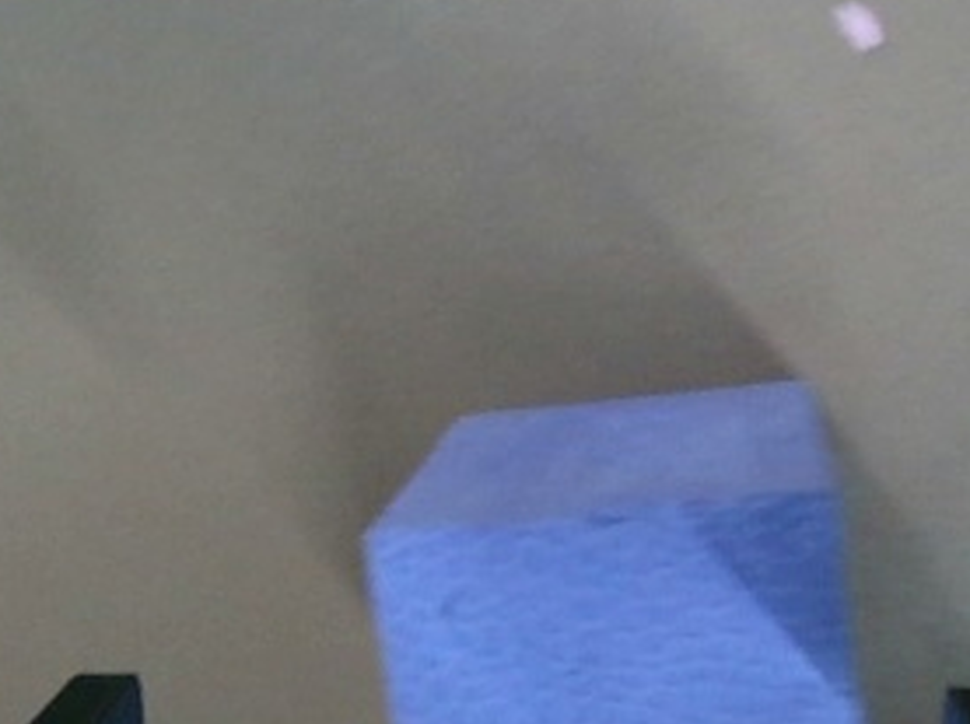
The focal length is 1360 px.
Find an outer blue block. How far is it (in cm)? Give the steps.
Pixel: (607, 578)
Opposite edges: (393, 716), (849, 661)
Apparent span = √((849 − 393)² + (716 − 661)²) = 459 px
Physical span ≈ 5.8 cm
Distance from the camera = focal length × physical span ÷ apparent span = 1360 × 5.8 ÷ 459 = 17.2 cm
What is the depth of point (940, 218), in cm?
22.0
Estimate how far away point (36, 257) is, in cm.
23.3
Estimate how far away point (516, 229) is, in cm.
22.6
